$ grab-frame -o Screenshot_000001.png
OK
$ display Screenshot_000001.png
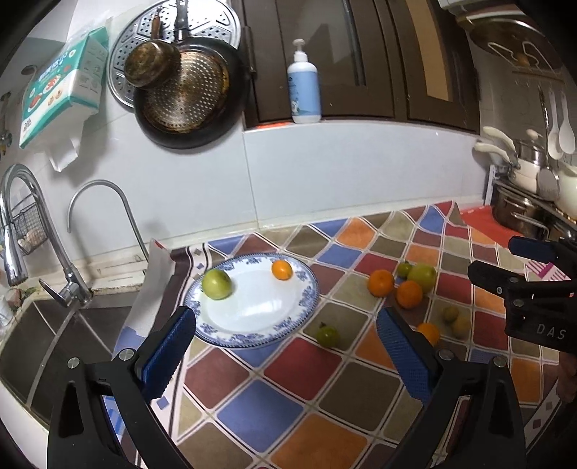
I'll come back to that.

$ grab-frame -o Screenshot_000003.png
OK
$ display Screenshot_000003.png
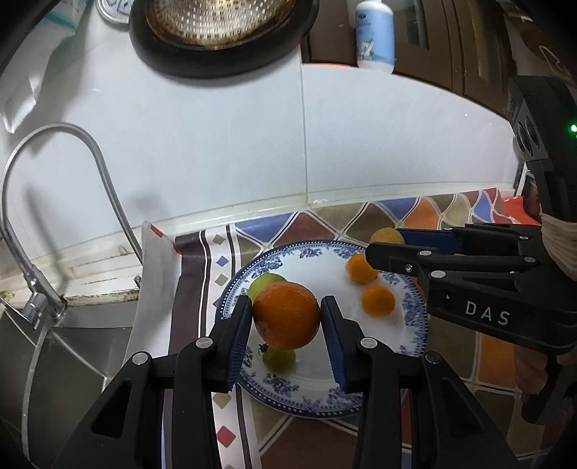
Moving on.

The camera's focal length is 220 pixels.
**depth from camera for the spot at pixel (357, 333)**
approx. 0.084 meters

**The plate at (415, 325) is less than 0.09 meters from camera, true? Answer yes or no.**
no

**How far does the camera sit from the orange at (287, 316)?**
approx. 0.105 meters

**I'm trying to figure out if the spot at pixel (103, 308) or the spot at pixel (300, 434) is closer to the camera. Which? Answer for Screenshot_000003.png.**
the spot at pixel (300, 434)

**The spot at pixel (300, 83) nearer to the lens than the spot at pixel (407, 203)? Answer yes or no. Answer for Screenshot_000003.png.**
yes

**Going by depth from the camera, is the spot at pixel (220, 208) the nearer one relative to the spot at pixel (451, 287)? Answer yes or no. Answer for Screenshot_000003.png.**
no

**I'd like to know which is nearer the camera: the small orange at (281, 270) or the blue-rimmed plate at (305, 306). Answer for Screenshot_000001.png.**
the blue-rimmed plate

